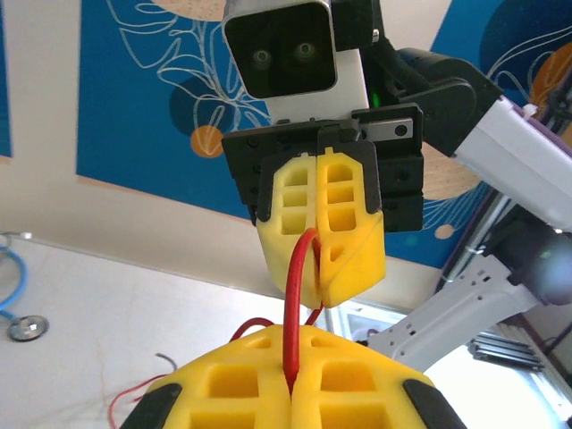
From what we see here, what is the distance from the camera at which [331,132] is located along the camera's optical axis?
6.41 inches

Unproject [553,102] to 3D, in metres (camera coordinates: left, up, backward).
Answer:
(-0.451, 0.189, -0.588)

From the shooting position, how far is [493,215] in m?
0.653

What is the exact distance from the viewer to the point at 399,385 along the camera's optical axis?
0.062 m

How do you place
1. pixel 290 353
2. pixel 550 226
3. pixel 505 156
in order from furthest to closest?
pixel 550 226 > pixel 505 156 > pixel 290 353

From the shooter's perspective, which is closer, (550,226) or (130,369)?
(550,226)

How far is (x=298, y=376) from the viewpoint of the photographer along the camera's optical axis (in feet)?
0.216

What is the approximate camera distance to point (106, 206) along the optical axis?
68.6 centimetres

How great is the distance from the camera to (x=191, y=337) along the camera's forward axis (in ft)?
1.880

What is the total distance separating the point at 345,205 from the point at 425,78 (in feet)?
0.481

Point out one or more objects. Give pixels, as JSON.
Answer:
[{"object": "red wire", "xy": [292, 313]}]

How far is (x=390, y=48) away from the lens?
22.2cm

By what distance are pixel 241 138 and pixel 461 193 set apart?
1.995 ft

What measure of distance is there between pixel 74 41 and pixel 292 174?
580 millimetres

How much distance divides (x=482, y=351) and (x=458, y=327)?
424mm

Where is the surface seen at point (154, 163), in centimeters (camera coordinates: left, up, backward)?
(24.4, 9.4, -64.5)

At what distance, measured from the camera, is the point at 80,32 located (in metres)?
0.545

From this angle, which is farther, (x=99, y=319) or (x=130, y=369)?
(x=99, y=319)
